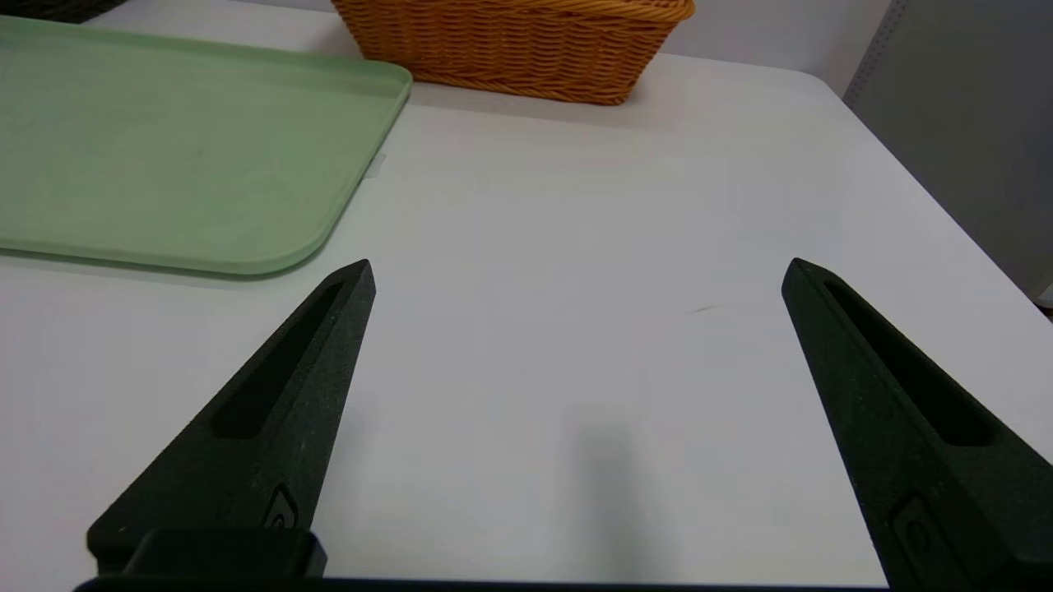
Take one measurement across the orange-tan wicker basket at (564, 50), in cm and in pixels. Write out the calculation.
Physical size ≈ 23.5 cm
Edges: (362, 52), (656, 52)
Apparent size = 656 − 362 = 294 px
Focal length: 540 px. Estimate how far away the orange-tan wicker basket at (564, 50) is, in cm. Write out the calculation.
Depth = focal length × physical size / apparent size = 540 × 23.5 / 294 = 43.2 cm
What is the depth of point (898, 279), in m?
0.307
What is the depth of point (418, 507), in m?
0.182
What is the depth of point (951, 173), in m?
0.674
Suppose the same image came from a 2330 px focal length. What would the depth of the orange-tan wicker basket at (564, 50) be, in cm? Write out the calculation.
Depth = focal length × physical size / apparent size = 2330 × 23.5 / 294 = 186.2 cm
